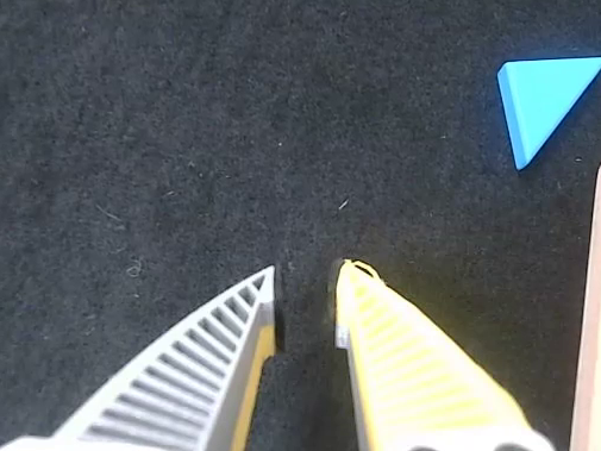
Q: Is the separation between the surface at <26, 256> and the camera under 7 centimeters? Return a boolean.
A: False
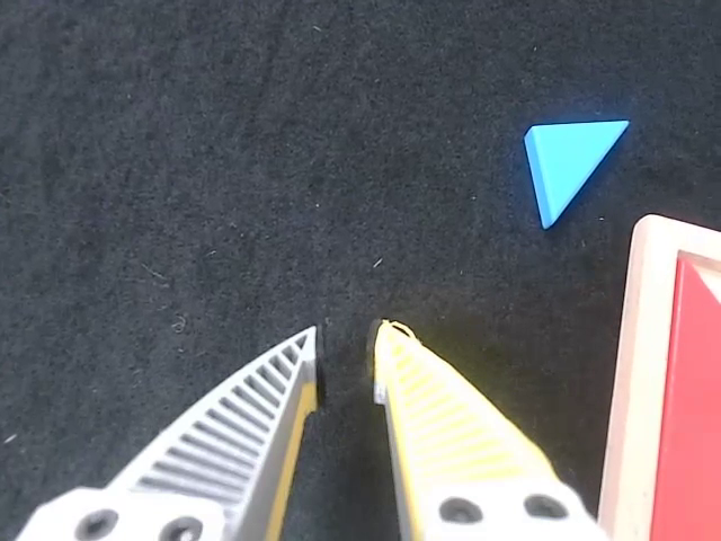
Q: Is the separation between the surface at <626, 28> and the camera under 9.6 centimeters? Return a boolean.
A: False
